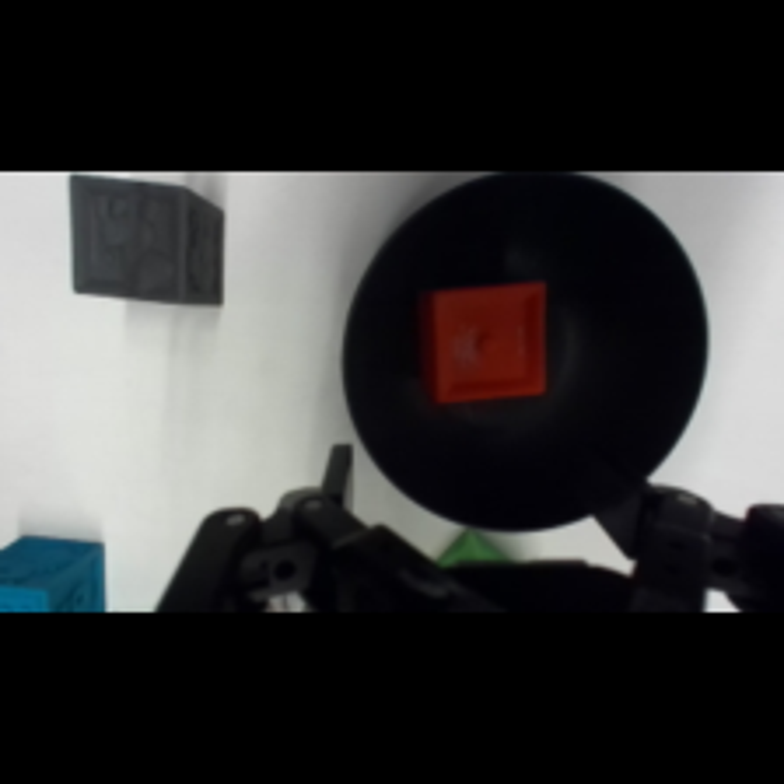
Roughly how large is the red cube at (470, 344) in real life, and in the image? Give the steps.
Real size: about 6.1 cm
Edges: (426, 349), (544, 338)
Apparent size = sqrt((544 - 426)^2 + (349 - 338)^2) = 119 px
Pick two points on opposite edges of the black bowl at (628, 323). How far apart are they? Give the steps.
Real size: about 17.4 cm
Edges: (344, 353), (705, 353)
Apparent size = 705 - 344 = 361 px
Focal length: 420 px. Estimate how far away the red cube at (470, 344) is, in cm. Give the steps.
Depth = focal length * real size / apparent size = 420 * 6.1 / 119 = 21.5 cm
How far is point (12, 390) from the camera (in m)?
0.266
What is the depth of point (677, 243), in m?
0.190
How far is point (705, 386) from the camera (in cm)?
26.9
